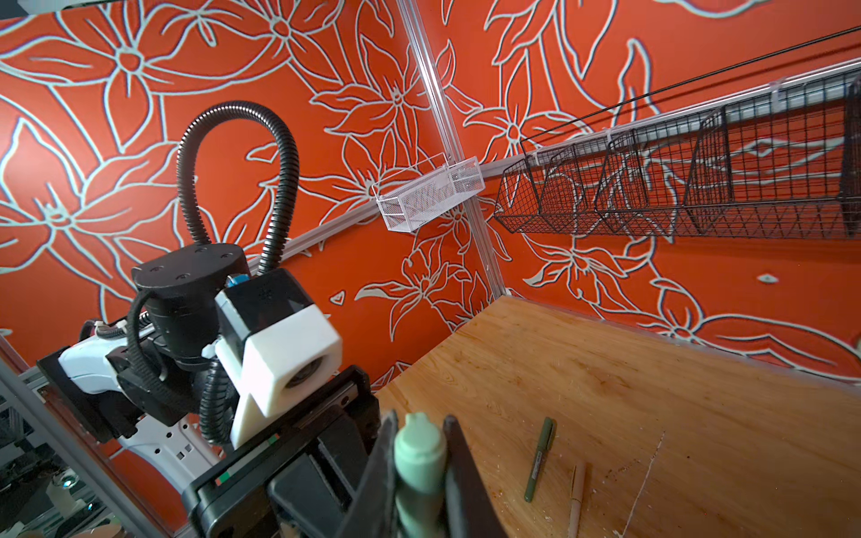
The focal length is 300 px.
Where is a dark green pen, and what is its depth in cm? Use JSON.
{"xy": [538, 457], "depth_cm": 48.8}
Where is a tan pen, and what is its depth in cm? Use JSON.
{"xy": [576, 498], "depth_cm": 42.3}
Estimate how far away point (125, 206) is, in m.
0.585
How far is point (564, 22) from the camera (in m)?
0.534
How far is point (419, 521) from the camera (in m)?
0.061
